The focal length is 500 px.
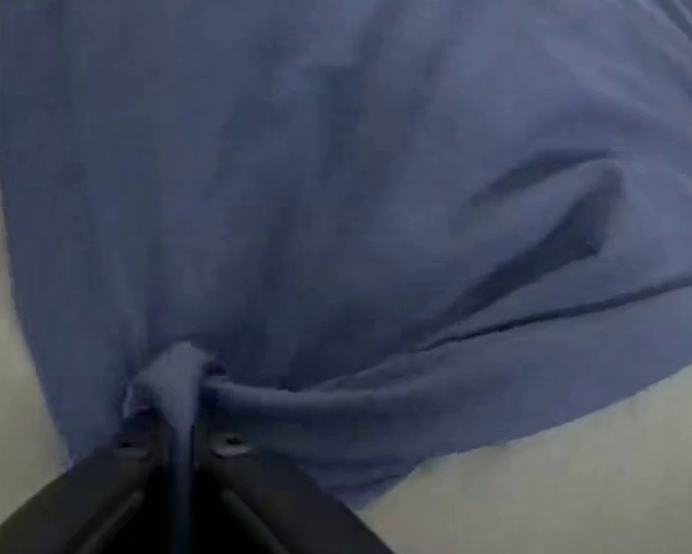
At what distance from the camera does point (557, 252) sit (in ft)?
0.52

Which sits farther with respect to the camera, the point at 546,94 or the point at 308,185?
the point at 546,94

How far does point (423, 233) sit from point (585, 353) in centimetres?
6.9

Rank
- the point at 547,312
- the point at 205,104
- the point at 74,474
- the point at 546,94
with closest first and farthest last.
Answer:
the point at 74,474
the point at 205,104
the point at 547,312
the point at 546,94

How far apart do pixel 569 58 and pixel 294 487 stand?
189 mm

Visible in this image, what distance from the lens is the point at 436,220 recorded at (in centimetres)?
14.3

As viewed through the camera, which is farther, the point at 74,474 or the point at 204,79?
the point at 204,79

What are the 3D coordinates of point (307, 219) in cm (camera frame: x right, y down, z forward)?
(-1.0, -1.5, 13.0)

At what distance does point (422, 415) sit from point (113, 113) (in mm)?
112

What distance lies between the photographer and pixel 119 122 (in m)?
0.11

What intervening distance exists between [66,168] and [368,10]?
107 millimetres

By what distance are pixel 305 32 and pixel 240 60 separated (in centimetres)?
2.4

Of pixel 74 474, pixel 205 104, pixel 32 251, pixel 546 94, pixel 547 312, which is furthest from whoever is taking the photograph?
pixel 546 94

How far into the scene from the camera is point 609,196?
165 millimetres

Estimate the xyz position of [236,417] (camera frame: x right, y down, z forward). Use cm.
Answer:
(-2.4, 3.2, 11.0)

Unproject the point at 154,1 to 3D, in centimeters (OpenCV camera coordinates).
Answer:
(-5.1, -8.0, 12.1)

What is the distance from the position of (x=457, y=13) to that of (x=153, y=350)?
0.499 feet

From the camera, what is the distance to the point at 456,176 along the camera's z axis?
149 mm

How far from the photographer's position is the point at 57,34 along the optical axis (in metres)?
0.11

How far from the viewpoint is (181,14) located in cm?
12.4

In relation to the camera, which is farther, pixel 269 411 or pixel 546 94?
pixel 546 94

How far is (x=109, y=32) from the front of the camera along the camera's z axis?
115 millimetres

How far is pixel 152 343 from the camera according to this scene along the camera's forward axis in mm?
110
